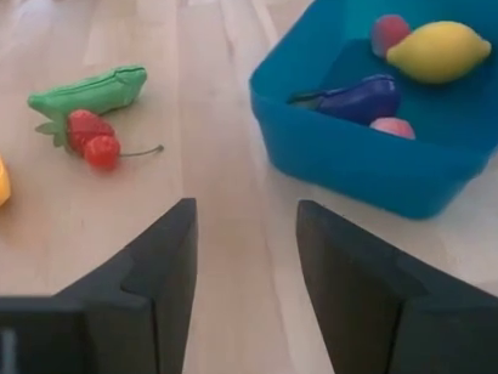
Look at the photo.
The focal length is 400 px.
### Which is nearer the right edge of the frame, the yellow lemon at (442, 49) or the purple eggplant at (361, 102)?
the yellow lemon

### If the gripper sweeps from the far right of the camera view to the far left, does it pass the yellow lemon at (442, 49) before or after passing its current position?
before

